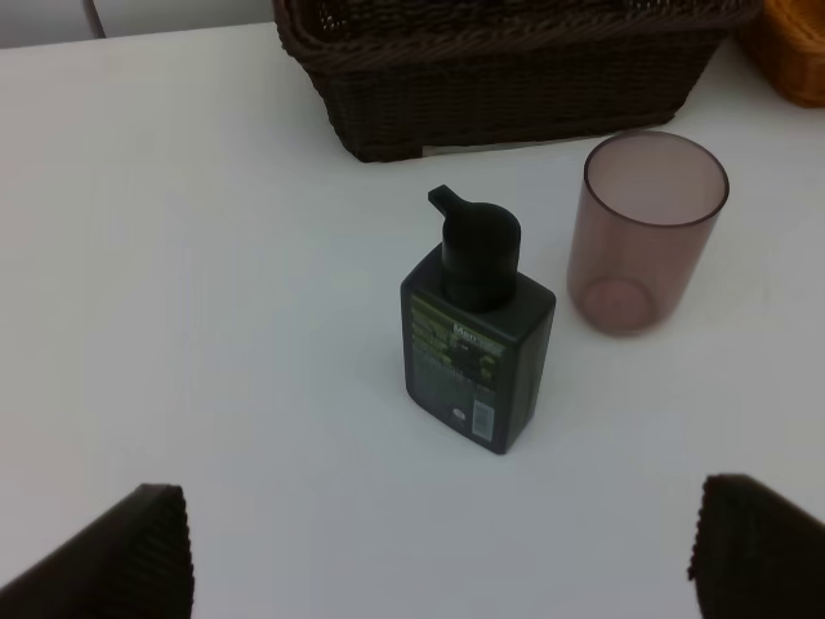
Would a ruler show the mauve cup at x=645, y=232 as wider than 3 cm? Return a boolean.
true
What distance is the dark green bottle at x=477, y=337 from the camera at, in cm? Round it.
about 33 cm
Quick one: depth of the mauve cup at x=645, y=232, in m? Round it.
about 0.36 m
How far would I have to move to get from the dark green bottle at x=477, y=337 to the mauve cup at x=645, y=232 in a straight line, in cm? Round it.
about 10 cm
